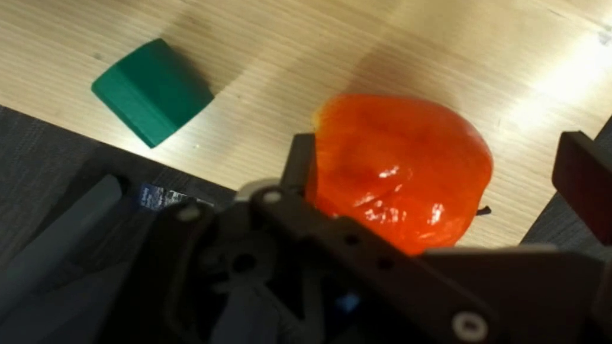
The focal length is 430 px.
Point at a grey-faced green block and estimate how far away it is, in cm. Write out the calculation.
Position in the image: (152, 90)
Opposite edges: (121, 120), (184, 62)
Apparent size = sqrt((184 - 121)**2 + (120 - 62)**2) = 86 px
Physical size ~ 4.3 cm
Distance from the camera = focal length * physical size / apparent size = 430 * 4.3 / 86 = 21.5 cm
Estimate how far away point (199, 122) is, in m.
0.260
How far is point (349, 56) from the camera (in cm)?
24.1
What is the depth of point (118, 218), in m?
1.202
